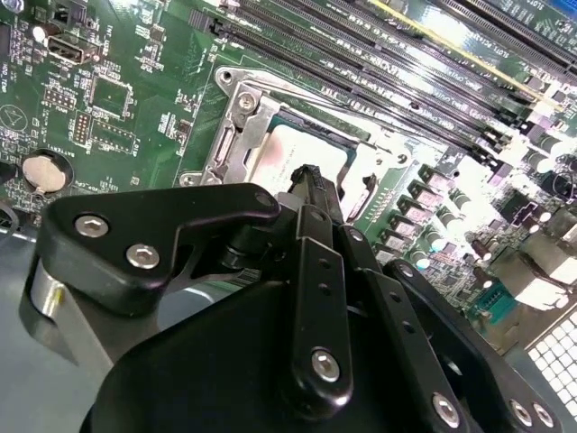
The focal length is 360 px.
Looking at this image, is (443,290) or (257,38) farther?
(443,290)

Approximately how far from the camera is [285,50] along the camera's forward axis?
0.153 m

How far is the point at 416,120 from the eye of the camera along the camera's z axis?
17.1cm

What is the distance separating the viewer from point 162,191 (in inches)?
3.72

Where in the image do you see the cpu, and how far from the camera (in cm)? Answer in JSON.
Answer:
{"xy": [278, 152], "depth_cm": 17.1}

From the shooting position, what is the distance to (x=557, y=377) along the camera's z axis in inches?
7.37

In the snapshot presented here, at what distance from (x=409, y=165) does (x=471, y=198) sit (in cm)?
4.3

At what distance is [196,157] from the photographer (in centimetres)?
18.0

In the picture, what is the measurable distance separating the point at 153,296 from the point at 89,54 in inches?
5.04

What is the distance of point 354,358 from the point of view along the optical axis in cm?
8.0

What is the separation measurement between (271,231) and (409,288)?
0.048 meters

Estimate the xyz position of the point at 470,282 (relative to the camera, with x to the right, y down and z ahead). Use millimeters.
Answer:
(118, 44, 228)

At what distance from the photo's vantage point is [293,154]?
171 millimetres

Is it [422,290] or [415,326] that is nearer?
[415,326]

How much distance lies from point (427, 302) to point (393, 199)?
3.67 inches

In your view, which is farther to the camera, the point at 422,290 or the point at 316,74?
the point at 316,74

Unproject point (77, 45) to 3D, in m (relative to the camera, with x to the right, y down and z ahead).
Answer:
(-0.086, -0.068, 0.144)

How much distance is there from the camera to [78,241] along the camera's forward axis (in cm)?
6.9
